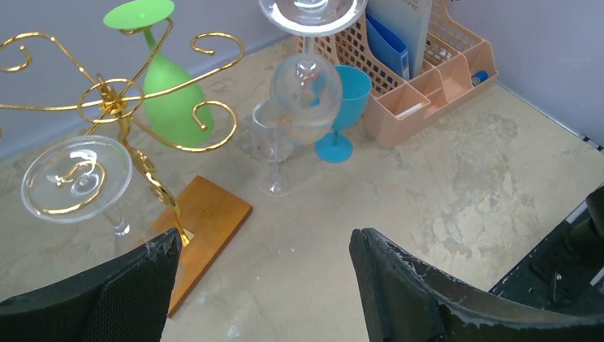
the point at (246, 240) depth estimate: 57.3cm
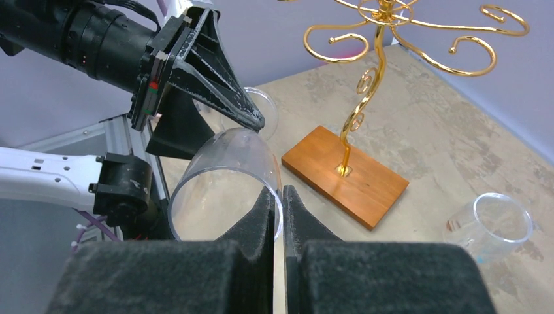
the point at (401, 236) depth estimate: 48.1cm
